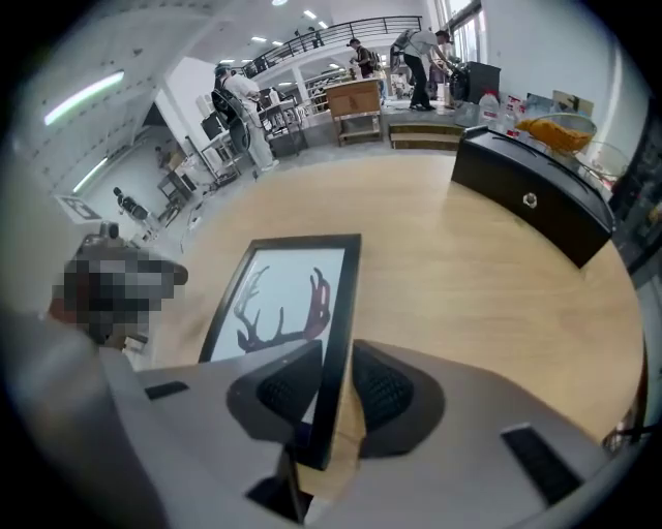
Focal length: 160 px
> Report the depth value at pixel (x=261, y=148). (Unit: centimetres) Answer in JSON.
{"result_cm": 166.1}
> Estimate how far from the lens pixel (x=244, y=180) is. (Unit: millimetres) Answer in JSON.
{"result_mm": 2019}
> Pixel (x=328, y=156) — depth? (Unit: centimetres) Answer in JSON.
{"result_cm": 166.9}
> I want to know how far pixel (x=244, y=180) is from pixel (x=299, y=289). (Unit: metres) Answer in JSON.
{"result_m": 2.653}
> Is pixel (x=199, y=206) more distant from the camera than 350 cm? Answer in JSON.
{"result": false}
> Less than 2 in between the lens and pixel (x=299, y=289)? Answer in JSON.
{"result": false}
